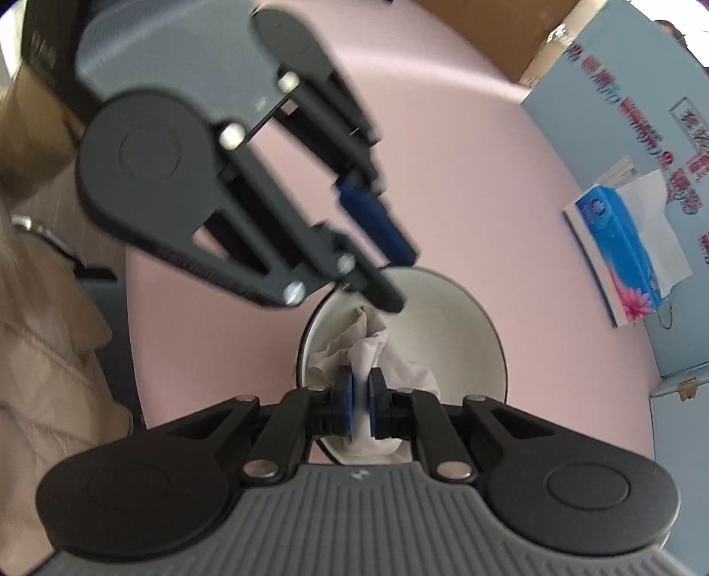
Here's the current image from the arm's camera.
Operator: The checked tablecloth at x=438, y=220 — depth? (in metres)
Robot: There isn't a checked tablecloth in this view.
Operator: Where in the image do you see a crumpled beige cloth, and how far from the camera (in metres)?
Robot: x=354, y=341, 0.143 m
